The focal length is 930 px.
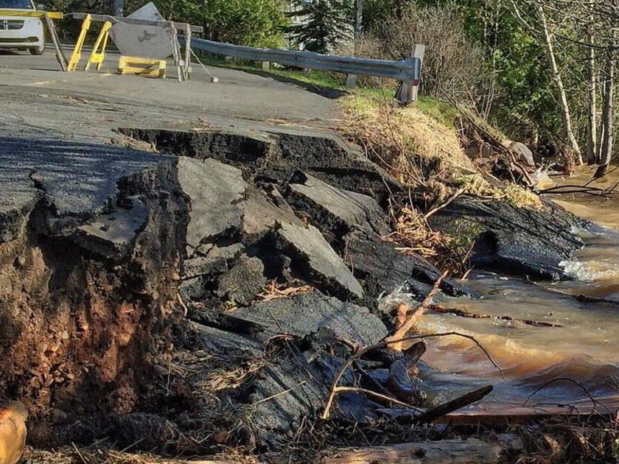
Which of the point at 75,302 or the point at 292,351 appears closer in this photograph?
the point at 75,302

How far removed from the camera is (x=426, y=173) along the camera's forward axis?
11.3 m

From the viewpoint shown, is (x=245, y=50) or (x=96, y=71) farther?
(x=245, y=50)

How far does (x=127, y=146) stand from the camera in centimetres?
770

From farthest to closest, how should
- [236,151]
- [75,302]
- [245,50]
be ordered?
[245,50]
[236,151]
[75,302]

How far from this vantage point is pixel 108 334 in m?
4.56

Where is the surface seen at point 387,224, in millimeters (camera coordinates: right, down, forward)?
(828, -82, 9963)

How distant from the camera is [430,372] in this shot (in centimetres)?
670

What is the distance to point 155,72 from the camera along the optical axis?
16.2 meters

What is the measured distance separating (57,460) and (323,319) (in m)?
2.92

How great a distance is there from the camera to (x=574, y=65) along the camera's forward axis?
755 inches

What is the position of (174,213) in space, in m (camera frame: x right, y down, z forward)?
(-0.74, -0.10, 5.09)

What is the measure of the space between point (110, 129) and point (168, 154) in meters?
1.29

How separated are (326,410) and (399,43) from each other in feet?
49.4

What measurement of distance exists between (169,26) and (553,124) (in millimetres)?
8890

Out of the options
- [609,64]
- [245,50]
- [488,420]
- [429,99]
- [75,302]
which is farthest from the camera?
[245,50]

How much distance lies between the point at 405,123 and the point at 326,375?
23.7 ft

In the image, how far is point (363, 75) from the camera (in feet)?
54.9

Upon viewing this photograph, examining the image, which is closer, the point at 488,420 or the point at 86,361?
the point at 86,361

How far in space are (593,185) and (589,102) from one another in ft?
8.04

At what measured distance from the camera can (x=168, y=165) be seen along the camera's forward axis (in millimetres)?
6454

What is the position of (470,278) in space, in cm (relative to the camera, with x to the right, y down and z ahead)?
(165, 47, 975)

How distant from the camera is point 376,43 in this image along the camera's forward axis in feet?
65.3
